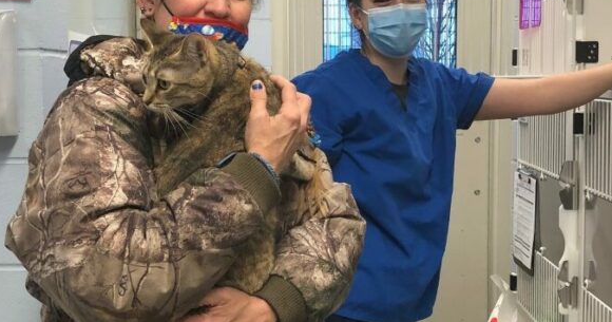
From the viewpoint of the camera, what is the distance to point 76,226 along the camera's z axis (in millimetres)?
841

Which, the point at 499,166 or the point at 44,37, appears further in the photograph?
the point at 499,166

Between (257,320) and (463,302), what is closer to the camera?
(257,320)

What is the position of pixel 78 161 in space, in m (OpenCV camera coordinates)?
(-0.25, 0.00, 0.86)

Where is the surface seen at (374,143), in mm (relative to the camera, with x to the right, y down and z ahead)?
(153, -40, 1721)

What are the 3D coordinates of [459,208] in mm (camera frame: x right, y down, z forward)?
(627, 194, 3132)

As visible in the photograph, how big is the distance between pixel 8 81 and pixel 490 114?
112 centimetres

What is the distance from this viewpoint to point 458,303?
3166 millimetres

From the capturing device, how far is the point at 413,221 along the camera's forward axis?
68.3 inches

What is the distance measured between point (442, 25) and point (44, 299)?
1.61 metres

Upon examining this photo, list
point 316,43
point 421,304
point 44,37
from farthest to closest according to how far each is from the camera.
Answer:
1. point 316,43
2. point 421,304
3. point 44,37

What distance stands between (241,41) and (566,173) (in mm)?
943

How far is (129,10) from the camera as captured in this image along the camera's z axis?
2.25 metres

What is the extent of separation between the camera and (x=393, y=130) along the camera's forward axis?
1.71m

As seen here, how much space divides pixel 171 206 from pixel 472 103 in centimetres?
117

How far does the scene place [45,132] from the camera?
2.97ft

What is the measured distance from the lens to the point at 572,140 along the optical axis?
5.66 feet

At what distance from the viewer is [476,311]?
3174 mm

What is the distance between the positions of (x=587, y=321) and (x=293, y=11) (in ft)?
3.62

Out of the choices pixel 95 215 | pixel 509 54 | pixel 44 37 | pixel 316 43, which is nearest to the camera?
pixel 95 215

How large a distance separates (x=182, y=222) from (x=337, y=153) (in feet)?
2.96

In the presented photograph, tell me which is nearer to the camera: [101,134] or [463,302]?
[101,134]

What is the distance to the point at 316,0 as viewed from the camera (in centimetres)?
235
